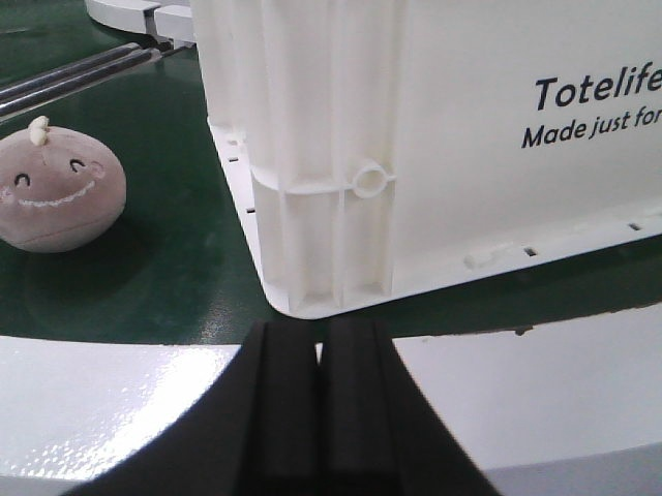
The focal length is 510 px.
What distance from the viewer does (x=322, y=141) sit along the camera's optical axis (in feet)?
0.738

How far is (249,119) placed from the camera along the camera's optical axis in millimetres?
234

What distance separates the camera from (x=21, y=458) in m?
0.218

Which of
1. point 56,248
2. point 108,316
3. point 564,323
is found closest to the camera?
point 564,323

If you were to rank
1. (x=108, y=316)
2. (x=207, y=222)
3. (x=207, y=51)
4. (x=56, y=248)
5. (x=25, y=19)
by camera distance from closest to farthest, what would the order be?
(x=108, y=316) → (x=56, y=248) → (x=207, y=222) → (x=207, y=51) → (x=25, y=19)

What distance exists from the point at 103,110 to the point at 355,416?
0.519 meters

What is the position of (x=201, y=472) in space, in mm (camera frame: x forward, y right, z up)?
(62, -14, -30)

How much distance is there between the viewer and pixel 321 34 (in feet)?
0.649

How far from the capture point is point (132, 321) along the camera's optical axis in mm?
289

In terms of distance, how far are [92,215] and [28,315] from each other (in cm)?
6.7

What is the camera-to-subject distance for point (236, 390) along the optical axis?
0.270 ft

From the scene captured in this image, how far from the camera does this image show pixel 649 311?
27.3 cm

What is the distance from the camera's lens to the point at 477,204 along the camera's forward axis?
277 mm

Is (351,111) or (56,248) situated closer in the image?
(351,111)

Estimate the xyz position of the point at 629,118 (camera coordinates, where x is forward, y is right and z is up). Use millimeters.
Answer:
(275, 167, 58)

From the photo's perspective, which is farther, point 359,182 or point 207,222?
point 207,222

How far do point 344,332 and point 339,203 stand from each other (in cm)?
14.2

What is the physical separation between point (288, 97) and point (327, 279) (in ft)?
0.345

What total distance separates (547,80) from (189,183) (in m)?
0.266

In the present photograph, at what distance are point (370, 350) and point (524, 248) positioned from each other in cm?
23.9

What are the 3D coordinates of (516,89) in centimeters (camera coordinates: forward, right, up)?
(24.2, 9.4, 6.5)

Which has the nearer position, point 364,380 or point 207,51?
point 364,380

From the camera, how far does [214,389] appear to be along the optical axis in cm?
8.4
